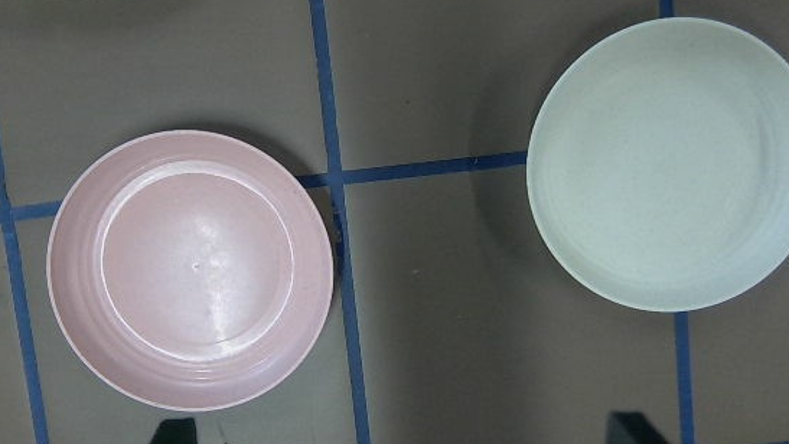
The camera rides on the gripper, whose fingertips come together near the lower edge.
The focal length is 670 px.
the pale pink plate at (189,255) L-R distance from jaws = Left 12.9cm
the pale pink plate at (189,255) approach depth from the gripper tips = 32.8cm
